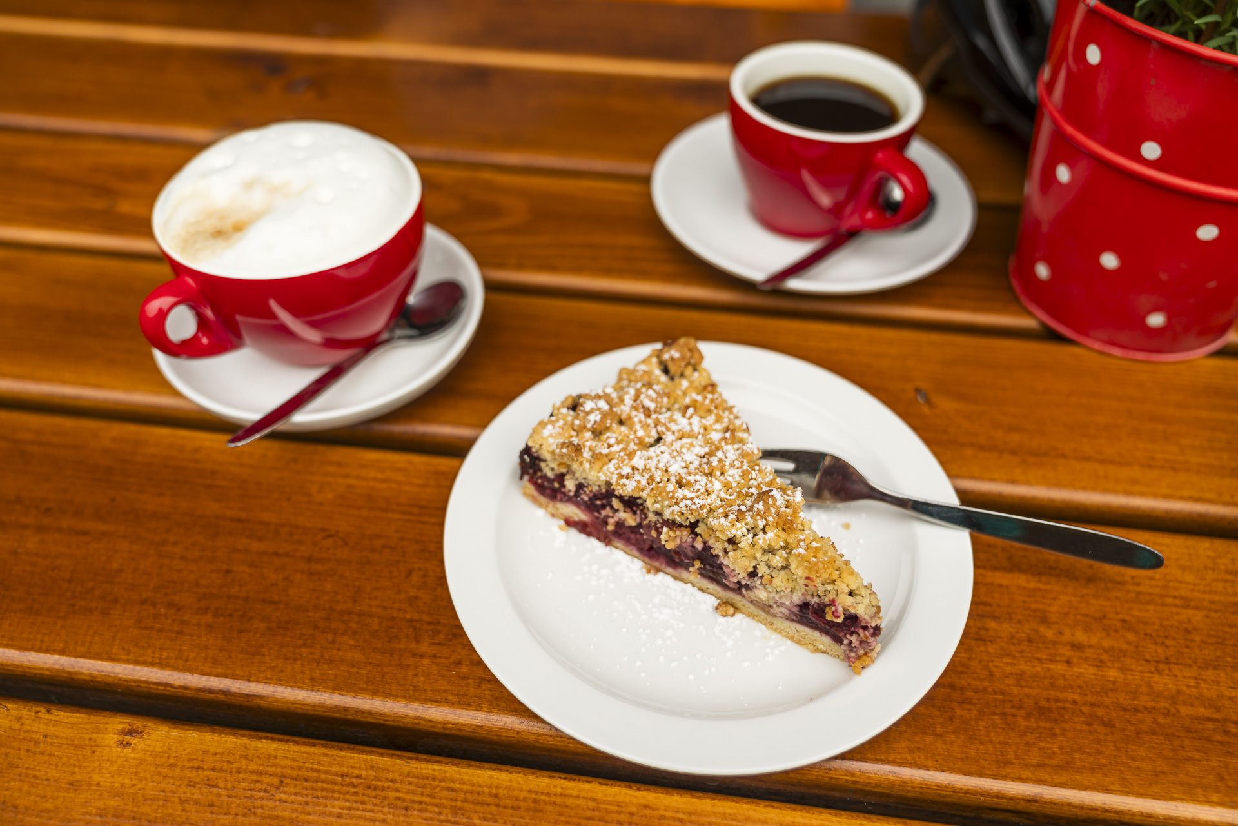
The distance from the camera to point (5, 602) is 16.0 inches.
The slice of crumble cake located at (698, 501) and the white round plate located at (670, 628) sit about 1.8 inches from each other.
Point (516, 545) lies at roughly 16.3 inches from the camera.
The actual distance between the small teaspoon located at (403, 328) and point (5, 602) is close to 7.1 inches.
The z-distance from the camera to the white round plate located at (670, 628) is 15.6 inches.
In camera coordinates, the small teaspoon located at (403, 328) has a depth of 19.0 inches.
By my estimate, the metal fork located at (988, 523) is 16.0 inches from the camera.
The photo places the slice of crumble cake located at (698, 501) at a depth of 16.0 inches.
